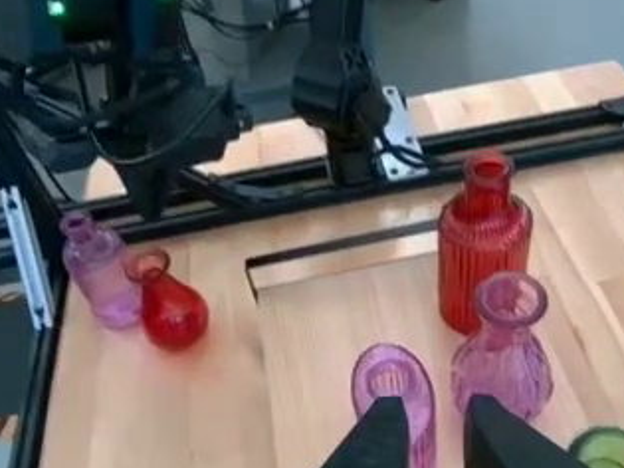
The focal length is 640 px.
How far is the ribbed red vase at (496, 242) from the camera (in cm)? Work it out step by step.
Actual size ≈ 5.6 cm
Opposite edges: (438, 242), (529, 242)
Apparent size = 529 - 438 = 91 px
Depth = focal length × actual size / apparent size = 640 × 5.6 / 91 = 39.4 cm
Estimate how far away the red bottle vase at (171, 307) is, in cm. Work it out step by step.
Actual size ≈ 10.4 cm
Opposite edges: (152, 247), (185, 347)
Apparent size = √((185 - 152)² + (347 - 247)²) = 105 px
Depth = focal length × actual size / apparent size = 640 × 10.4 / 105 = 63.4 cm
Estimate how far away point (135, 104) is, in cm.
45.2
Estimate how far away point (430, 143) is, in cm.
81.7
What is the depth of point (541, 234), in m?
0.709
